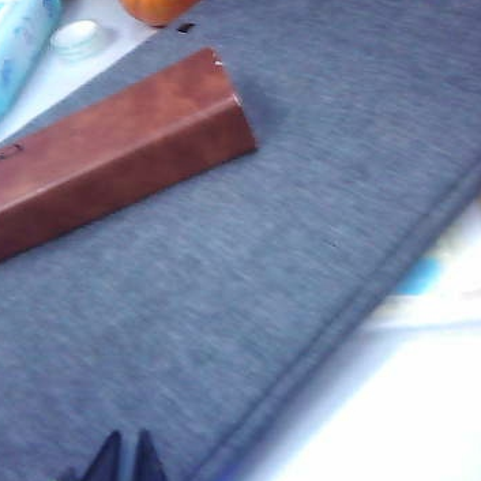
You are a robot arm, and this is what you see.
Question: Check whether the case sits less than 40 cm away from the jaw tips. True or false?
Answer: True.

